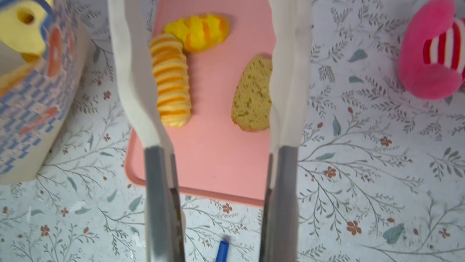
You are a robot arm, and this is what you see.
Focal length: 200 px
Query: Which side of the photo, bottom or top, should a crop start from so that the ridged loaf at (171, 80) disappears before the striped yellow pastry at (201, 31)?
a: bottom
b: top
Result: a
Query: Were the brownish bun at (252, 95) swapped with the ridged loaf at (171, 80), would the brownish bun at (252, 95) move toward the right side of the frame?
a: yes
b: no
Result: b
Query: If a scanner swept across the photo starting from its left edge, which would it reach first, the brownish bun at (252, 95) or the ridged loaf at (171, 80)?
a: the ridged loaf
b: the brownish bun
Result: a
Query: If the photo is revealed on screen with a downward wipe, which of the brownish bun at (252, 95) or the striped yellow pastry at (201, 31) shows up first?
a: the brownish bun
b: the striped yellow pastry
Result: b
